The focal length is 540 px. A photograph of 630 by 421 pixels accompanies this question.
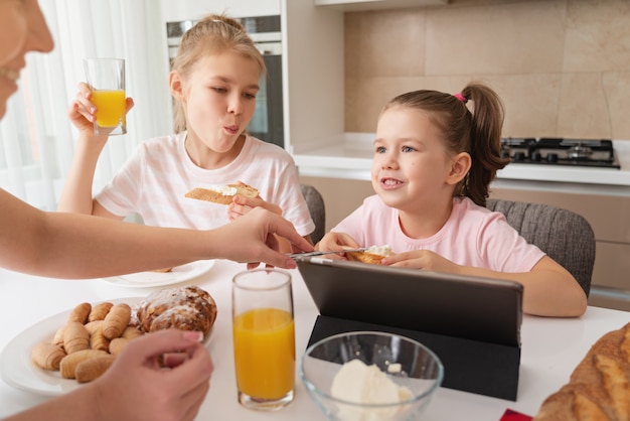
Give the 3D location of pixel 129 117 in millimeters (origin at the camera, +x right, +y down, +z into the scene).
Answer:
(-1008, -505, 2920)

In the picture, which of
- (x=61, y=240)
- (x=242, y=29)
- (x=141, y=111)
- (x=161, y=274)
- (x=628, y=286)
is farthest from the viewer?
(x=141, y=111)

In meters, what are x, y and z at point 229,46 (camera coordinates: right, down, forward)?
(-0.28, -0.54, 1.77)

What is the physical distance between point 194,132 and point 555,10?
203 centimetres

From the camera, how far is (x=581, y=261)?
1.45m

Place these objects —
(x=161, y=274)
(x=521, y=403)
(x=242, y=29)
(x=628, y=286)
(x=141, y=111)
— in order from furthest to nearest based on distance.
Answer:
(x=141, y=111) > (x=628, y=286) > (x=242, y=29) > (x=161, y=274) > (x=521, y=403)

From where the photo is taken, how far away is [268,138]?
2.89 metres

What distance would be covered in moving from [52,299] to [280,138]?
5.96 ft

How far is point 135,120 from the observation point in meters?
2.94

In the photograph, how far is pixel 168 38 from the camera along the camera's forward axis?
296 cm

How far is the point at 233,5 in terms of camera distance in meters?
2.80

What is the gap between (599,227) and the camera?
227 cm

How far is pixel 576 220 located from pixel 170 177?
51.4 inches

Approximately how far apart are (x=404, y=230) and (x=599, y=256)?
1260 millimetres

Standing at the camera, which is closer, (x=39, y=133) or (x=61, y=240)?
(x=61, y=240)

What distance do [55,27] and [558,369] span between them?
2.42 m

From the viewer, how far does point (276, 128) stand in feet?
9.36

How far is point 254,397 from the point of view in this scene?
76cm

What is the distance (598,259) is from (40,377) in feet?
7.38

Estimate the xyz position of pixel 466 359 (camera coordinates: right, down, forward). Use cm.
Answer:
(23, 23, 82)

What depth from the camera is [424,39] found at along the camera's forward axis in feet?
10.1

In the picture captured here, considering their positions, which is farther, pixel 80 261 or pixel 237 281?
pixel 80 261

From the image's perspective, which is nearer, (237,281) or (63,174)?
(237,281)
